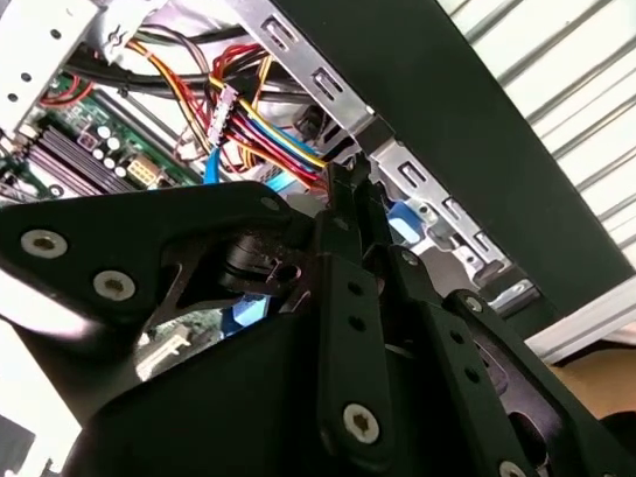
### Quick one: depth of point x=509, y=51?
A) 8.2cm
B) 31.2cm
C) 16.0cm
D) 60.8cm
B

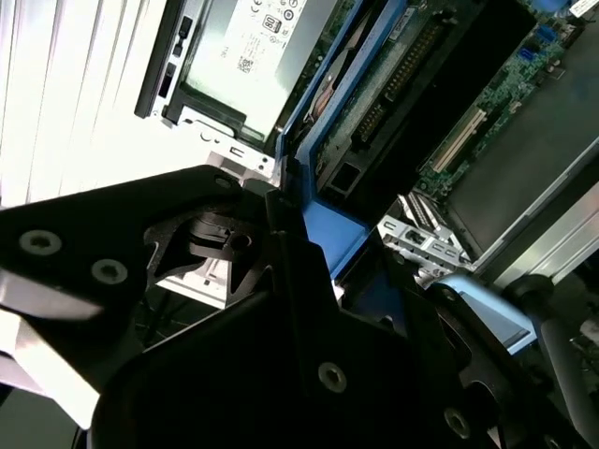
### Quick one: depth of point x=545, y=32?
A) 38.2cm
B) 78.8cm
A

